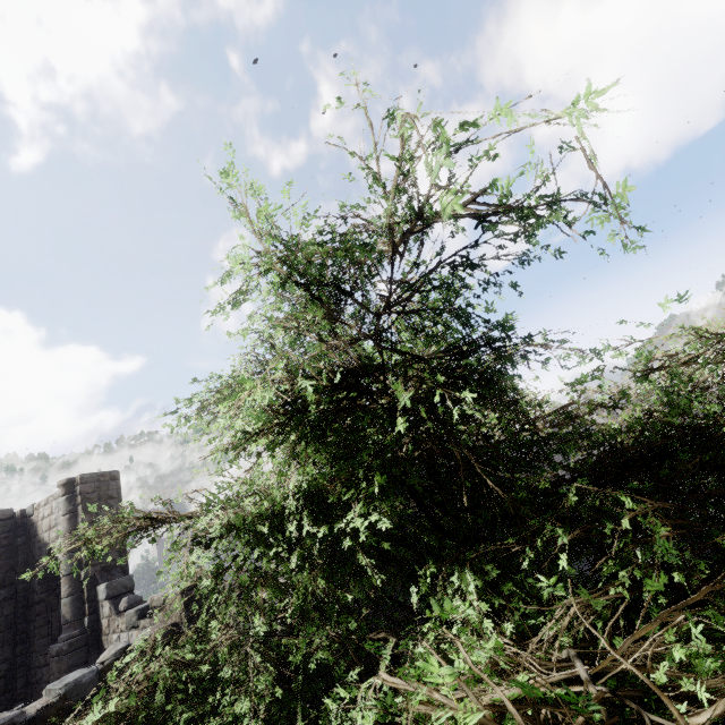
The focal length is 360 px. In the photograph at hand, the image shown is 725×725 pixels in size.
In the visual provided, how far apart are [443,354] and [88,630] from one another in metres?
14.5

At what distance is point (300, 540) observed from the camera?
3920 mm

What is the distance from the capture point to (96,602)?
11352 mm

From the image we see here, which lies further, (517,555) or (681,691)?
(517,555)

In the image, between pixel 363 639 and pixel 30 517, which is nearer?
pixel 363 639

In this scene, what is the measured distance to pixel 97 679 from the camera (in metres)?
7.51

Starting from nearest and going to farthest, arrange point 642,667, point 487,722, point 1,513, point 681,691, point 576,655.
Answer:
point 487,722
point 681,691
point 642,667
point 576,655
point 1,513

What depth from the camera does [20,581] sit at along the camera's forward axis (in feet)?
44.4

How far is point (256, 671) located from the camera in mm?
4914

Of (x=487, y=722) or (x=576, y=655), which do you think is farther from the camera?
(x=576, y=655)

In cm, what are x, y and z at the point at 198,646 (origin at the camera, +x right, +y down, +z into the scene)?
(-247, 429, 548)

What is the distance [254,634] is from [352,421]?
15.9 ft

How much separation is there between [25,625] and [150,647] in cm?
1211

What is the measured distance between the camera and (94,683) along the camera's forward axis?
744 centimetres

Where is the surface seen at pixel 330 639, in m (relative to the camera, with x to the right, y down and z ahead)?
(-0.47, 4.00, 5.23)

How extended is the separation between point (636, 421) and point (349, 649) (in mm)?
4880

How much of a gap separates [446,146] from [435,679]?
5.24ft

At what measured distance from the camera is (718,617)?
165cm

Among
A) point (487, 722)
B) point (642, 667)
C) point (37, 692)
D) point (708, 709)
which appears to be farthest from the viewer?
point (37, 692)

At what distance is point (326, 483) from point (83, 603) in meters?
12.6

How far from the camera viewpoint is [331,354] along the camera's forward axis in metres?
2.79

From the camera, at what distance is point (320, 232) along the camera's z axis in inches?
88.5

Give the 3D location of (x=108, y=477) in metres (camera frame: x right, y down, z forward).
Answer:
(-9.21, 4.17, 13.13)
